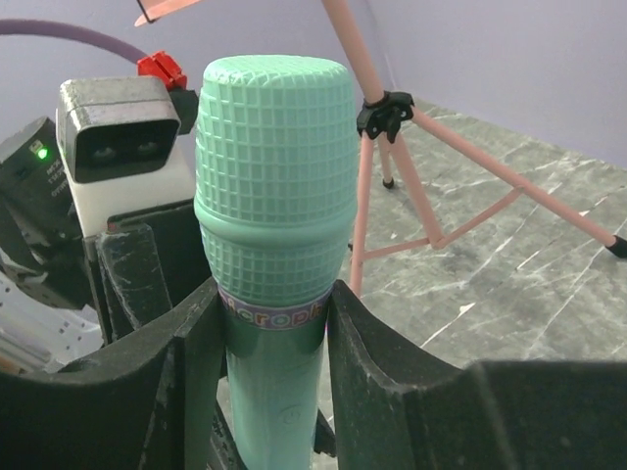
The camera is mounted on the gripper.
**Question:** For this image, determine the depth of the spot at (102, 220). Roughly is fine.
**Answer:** 18 centimetres

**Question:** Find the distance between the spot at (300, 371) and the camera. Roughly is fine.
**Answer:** 13 centimetres

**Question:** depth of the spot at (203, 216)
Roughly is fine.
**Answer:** 11 centimetres

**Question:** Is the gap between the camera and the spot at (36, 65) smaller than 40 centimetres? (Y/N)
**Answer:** N

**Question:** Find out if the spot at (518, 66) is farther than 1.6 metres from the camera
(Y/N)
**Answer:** N

